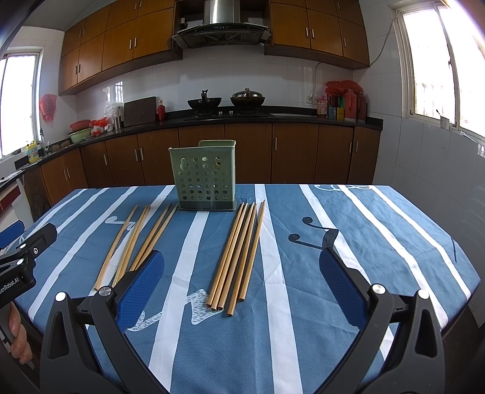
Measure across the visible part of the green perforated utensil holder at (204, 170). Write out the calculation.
Actual size: about 12.9 cm
Edge pixels: (173, 175), (235, 175)
Size in the image = 235 - 173 = 62 px
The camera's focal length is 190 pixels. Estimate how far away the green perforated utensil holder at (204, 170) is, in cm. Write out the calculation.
Depth = focal length * actual size / size in the image = 190 * 12.9 / 62 = 39.5 cm
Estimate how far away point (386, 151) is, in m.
1.39
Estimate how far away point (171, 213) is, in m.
0.39
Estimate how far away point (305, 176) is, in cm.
161.3
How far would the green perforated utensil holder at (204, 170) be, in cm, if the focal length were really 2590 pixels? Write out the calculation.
Depth = focal length * actual size / size in the image = 2590 * 12.9 / 62 = 538.9 cm
